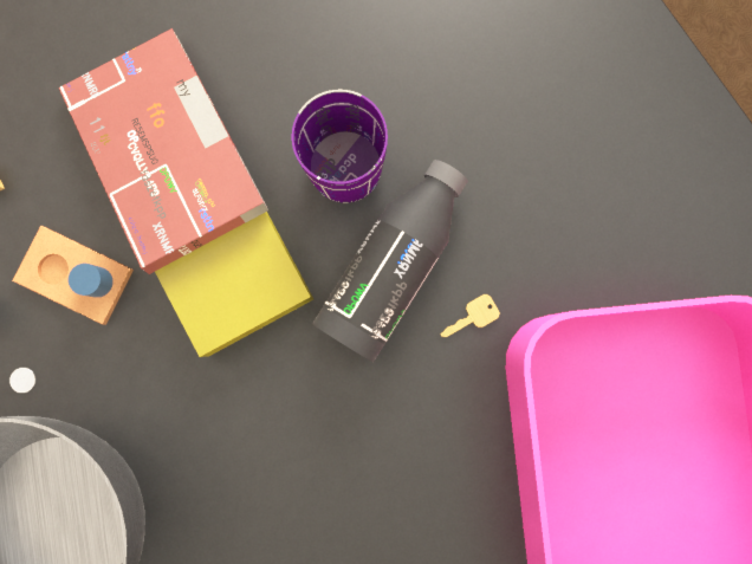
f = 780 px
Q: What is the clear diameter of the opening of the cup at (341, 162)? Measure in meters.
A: 0.061 m.
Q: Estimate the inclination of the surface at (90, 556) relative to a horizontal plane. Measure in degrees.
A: 0°.
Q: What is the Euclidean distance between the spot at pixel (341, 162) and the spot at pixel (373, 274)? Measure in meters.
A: 0.107 m.
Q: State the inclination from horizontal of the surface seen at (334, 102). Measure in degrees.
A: 88°.
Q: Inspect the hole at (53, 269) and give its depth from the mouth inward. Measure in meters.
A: 0.006 m.
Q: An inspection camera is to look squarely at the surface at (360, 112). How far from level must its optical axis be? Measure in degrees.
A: 2°.
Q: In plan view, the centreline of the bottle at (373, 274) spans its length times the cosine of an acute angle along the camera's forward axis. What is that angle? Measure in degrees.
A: 36°.
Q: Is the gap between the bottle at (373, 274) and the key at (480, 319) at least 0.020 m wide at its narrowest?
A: Yes.
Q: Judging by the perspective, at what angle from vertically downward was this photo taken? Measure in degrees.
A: 5°.
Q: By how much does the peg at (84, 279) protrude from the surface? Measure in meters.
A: 0.027 m.
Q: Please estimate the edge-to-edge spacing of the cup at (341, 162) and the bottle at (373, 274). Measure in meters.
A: 0.017 m.
